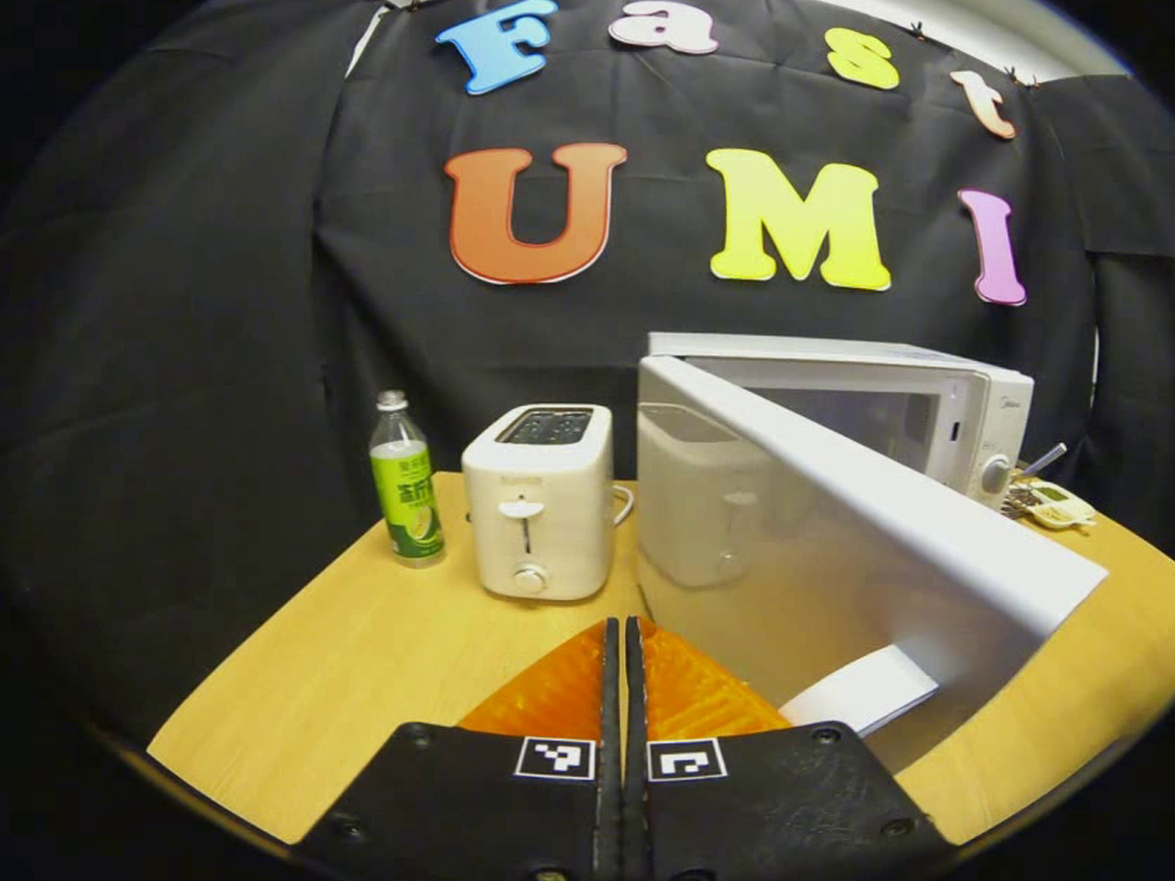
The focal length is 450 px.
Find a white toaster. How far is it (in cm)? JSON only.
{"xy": [537, 470], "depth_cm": 33.5}
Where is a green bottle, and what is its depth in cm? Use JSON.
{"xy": [399, 444], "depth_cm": 37.7}
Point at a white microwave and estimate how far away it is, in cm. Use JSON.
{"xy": [918, 402], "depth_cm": 40.3}
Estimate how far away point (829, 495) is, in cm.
13.3
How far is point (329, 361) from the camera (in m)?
0.640
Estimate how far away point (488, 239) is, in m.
0.652
